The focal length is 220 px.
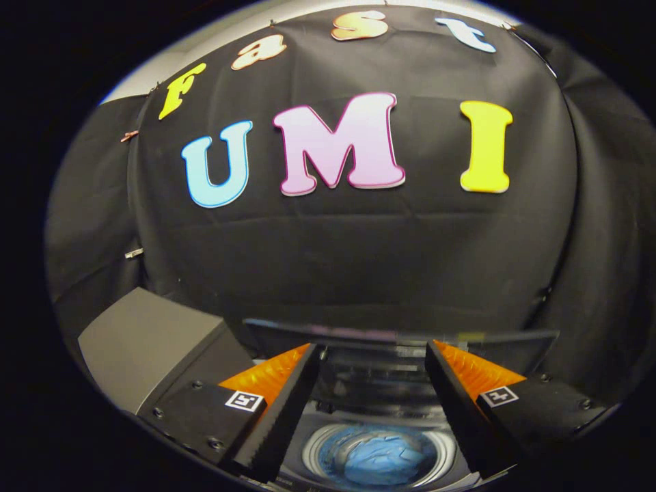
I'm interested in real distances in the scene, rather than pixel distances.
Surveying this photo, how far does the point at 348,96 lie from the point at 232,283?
0.896 meters

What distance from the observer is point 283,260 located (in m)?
0.757

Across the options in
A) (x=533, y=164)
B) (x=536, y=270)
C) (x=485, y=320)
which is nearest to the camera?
(x=533, y=164)

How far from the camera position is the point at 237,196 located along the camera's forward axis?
70.9 centimetres

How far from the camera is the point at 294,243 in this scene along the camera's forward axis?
71.8 centimetres

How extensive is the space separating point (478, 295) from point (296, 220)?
0.662 m

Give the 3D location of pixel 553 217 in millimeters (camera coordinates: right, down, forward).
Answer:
(701, -116, 409)

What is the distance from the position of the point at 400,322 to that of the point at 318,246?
1.398 ft

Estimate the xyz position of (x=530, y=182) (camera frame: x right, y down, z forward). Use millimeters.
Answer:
(578, -231, 411)

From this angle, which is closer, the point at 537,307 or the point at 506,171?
the point at 506,171

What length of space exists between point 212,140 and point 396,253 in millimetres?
812

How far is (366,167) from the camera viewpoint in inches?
22.00

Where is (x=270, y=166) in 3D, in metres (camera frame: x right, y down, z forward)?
(-0.193, -0.284, 0.640)

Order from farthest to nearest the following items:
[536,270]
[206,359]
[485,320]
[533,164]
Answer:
[485,320] > [536,270] > [533,164] > [206,359]

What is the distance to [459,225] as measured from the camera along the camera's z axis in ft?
1.769

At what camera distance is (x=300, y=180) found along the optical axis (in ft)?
2.074

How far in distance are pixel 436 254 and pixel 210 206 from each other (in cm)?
82.3

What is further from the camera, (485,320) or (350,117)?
(485,320)

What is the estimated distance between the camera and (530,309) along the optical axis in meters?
0.533

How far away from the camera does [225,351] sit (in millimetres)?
256

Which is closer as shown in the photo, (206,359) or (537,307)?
(206,359)

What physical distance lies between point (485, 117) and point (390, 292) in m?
0.706

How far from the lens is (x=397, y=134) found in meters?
0.498
